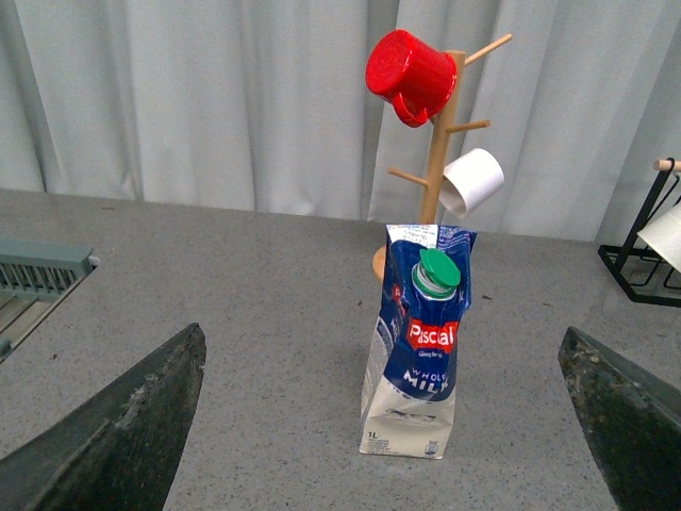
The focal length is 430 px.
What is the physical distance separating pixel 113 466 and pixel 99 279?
570 millimetres

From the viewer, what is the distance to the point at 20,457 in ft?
0.198

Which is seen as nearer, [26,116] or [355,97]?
[355,97]

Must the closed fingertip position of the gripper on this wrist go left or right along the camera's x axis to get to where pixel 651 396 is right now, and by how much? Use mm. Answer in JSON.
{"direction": "right", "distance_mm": 45}

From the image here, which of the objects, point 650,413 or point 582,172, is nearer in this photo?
point 650,413

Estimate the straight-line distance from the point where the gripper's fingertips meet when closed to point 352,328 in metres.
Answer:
0.409

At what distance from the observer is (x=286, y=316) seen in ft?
1.698

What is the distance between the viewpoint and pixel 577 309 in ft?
1.841

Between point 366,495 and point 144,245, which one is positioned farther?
point 144,245

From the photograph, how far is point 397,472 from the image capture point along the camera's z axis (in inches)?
14.20

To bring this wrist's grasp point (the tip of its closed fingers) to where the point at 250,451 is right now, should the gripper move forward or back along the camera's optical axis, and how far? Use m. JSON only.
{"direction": "forward", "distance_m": 0.266}

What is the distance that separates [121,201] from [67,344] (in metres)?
0.354

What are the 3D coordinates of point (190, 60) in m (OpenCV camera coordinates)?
(-0.217, -0.295, 0.615)

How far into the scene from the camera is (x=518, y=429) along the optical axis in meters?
0.403

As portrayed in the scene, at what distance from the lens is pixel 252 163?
2.328ft

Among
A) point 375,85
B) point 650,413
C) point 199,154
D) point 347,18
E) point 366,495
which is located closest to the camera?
point 650,413

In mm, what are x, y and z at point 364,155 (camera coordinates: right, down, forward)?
(39, -170, 678)

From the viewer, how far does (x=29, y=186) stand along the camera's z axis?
0.757 meters

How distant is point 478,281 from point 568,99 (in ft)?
0.949

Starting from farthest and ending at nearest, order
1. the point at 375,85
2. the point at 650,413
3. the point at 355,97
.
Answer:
1. the point at 355,97
2. the point at 375,85
3. the point at 650,413

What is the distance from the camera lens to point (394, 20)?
0.579 meters

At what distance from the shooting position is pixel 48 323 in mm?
486

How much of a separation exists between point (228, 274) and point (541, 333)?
1.346 feet

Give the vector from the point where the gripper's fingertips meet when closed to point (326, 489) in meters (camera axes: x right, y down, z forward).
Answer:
(-0.021, 0.166, 0.243)

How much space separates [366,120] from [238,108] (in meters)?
0.196

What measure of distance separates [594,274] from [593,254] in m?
0.062

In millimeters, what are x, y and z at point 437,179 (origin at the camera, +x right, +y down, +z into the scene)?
(120, -102, 522)
